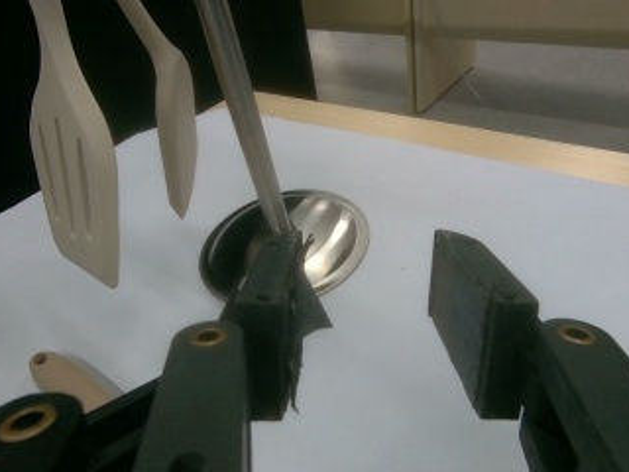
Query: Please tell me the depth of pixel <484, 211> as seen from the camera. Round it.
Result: 0.4m
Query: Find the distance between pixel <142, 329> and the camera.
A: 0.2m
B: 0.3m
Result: B
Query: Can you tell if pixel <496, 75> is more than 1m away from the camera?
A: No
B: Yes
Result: B
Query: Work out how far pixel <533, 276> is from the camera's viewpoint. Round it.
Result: 0.3m
